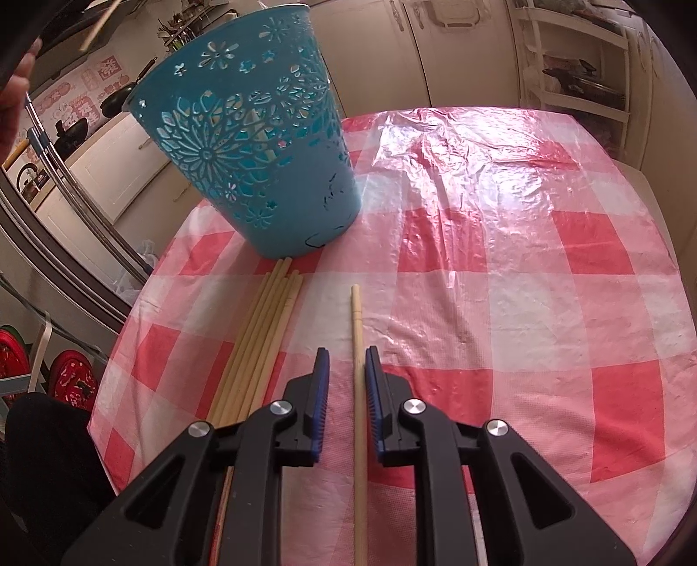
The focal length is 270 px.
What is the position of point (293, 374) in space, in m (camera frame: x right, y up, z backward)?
(-0.030, -0.045, -0.140)

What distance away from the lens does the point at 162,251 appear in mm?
1026

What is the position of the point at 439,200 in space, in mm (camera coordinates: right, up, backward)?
(67, 67, -182)

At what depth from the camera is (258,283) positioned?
0.635 feet

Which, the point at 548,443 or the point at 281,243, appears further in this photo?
the point at 281,243

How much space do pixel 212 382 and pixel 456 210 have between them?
20.4cm

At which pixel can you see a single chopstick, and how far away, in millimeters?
[356, 322], 146 millimeters

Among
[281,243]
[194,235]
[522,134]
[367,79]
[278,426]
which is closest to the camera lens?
[278,426]

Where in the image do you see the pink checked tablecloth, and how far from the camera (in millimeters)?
(522, 261), 133 millimeters

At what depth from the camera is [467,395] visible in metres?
0.106

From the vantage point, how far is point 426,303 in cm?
14.0

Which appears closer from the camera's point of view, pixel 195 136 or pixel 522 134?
pixel 195 136

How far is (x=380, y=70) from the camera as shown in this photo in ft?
2.540

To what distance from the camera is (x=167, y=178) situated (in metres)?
0.972

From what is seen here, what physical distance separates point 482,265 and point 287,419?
0.130 meters

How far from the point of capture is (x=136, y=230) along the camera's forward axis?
0.868 metres

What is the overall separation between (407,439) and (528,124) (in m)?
0.337

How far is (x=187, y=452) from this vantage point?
0.173 feet

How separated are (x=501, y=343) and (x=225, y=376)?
0.160 metres

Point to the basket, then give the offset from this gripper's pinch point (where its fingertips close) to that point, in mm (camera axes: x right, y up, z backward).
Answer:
(244, 144), offset (-55, 113, 14)
